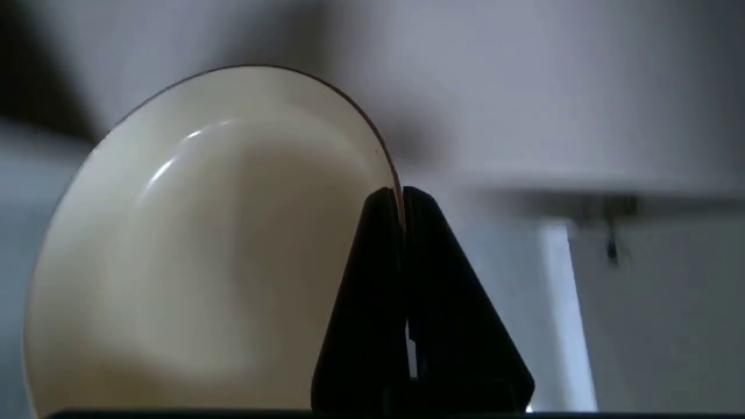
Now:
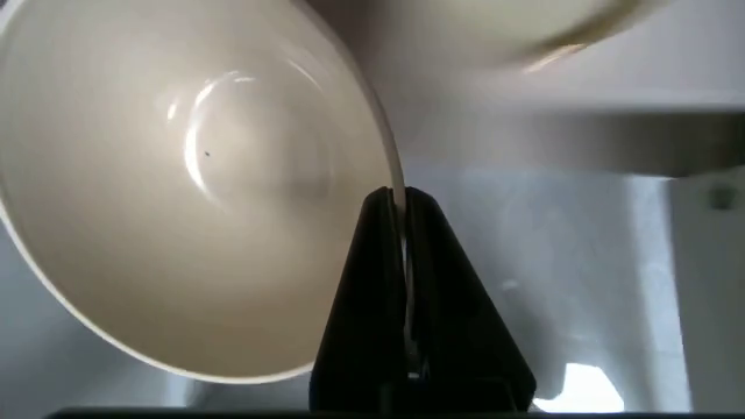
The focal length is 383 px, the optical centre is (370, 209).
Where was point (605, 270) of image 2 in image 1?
[525, 315]
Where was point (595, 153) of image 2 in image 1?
[506, 205]
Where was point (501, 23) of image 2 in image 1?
[387, 99]
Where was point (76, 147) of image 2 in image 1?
out of view
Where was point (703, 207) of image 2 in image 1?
[598, 261]
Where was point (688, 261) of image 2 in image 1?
[591, 310]
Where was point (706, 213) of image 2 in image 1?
[601, 267]
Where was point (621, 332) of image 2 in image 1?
[541, 376]
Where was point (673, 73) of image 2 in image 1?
[544, 156]
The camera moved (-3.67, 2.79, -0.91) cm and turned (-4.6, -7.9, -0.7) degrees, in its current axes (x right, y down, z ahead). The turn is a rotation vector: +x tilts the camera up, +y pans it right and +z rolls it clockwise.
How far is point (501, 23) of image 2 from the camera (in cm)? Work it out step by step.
Match in image 1: (387, 99)
Lens distortion: small
Without the rotation = (387, 99) rotated by (4.6, 7.9, 0.7) degrees = (443, 63)
Shift in x = 443 - 501 = -58 px
Pixels from centre = 443 - 370 = 73 px
Depth = (focal length * move right - pixels from centre * move ahead) / shift = (383 * (-3.67) - 73 * (-0.91)) / (-58) = (-1405.61 - (-66.43)) / (-58) = -1339.18 / (-58) = 23.1 cm
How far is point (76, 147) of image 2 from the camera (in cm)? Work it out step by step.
Match in image 1: out of view, so can't triangulate
Depth: about 16.5 cm
